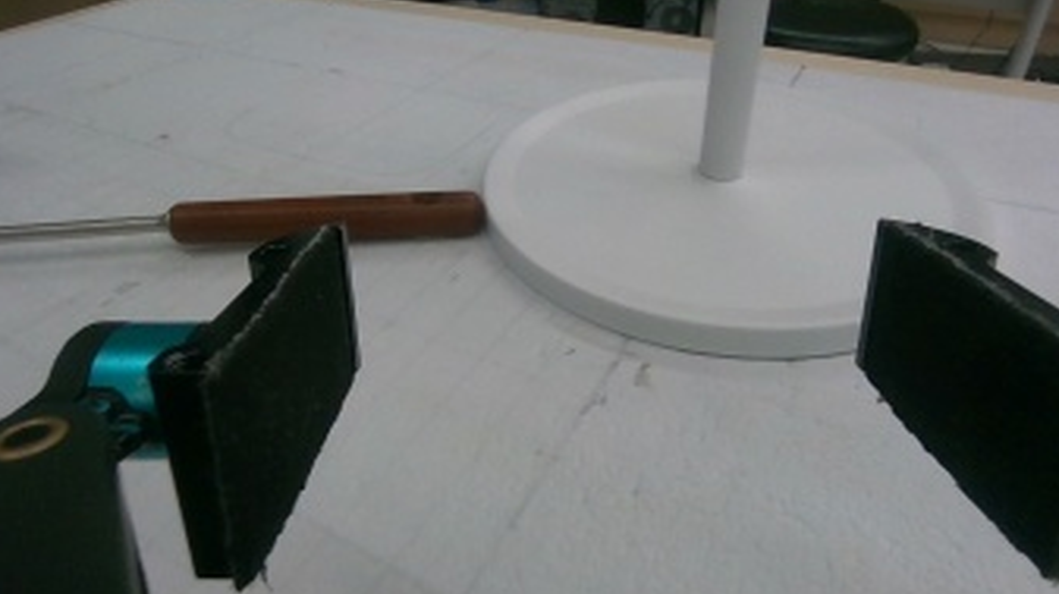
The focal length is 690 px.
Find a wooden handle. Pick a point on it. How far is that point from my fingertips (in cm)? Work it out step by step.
Where the fingertips would meet: pixel (591, 274), depth ≈ 11.2 cm
Wooden handle: pixel (428, 212), depth ≈ 27.5 cm
Forward = object depth − fingertip depth = 27.5 − 11.2 = 16.3 cm
Right of the fingertips ≈ -5.2 cm
Down from the fingertips ≈ -1.6 cm
Distance = √(forward² + right² + down²) = √(16.3² + (-5.2)² + (-1.6)²) = 17.2 cm
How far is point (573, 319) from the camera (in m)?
0.238
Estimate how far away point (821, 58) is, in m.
0.446
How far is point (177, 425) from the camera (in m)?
0.064
